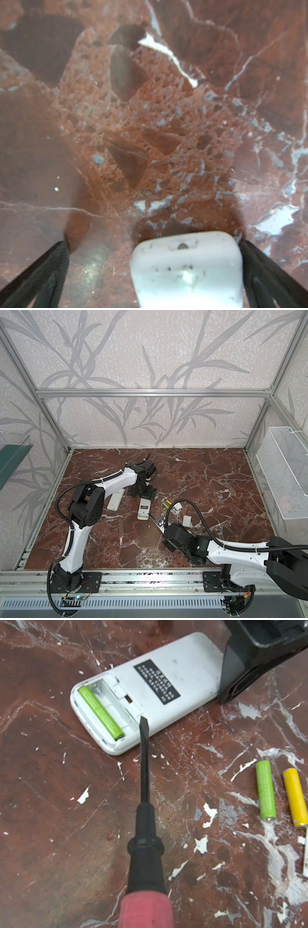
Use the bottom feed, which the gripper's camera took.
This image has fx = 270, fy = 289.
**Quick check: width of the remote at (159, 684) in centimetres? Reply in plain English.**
Something like 5.3 cm.

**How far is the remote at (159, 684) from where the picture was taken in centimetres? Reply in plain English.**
It's 20.0 cm away.

